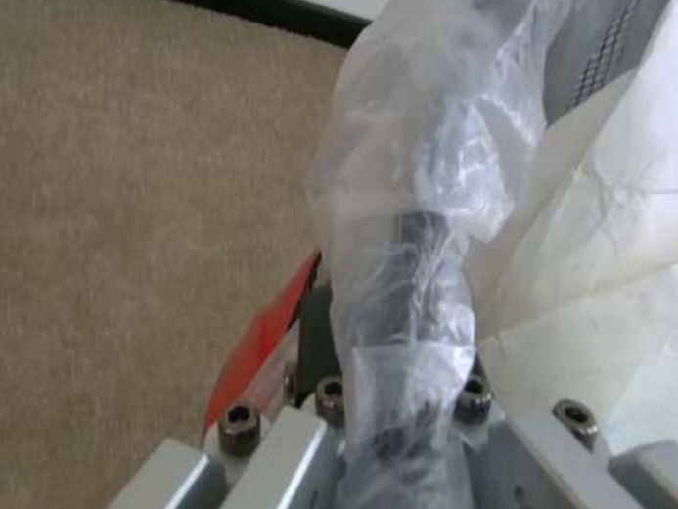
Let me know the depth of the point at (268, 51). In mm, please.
760 mm
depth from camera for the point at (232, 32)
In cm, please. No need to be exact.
74 cm
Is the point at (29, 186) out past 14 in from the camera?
yes
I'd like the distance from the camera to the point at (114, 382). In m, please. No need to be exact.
0.46 m
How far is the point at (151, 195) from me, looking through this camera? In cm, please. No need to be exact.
57 cm
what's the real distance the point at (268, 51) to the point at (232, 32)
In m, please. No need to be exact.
0.06 m
